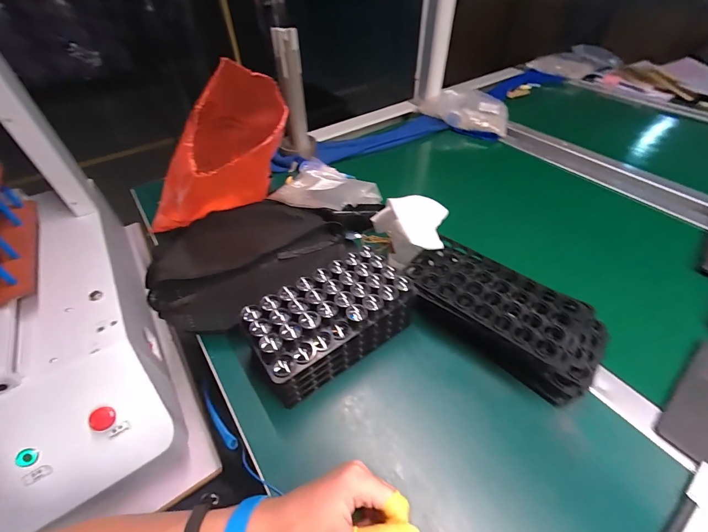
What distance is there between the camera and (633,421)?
0.354m

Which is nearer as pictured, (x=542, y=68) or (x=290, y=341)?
(x=290, y=341)

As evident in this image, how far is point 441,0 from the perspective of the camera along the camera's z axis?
2.649ft

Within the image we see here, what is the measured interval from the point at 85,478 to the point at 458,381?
0.508 metres

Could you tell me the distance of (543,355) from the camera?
343mm

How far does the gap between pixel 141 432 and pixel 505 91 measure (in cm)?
126.3

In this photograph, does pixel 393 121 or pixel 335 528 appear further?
pixel 393 121

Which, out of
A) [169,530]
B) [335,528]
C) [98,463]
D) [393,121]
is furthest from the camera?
[393,121]

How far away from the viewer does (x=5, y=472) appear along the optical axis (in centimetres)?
40.0

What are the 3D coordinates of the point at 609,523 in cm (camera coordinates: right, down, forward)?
(23.5, 23.7, 30.0)

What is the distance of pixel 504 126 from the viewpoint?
820 millimetres

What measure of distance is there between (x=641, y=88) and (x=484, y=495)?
1244 millimetres

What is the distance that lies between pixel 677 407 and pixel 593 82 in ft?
3.630

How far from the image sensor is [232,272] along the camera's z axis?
1.603ft

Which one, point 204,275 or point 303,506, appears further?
point 204,275

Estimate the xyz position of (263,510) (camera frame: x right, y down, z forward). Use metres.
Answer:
(-0.077, 0.210, 0.279)

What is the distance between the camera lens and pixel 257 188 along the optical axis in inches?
25.87

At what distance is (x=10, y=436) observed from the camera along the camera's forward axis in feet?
1.318

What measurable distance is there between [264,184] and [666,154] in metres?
2.131

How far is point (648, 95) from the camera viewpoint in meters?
0.978

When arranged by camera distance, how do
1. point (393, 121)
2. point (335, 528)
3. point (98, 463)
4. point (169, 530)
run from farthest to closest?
point (393, 121) > point (98, 463) > point (169, 530) > point (335, 528)

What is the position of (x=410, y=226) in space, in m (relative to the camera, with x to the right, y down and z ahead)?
(0.074, -0.051, 0.424)

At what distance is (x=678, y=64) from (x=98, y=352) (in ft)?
5.548
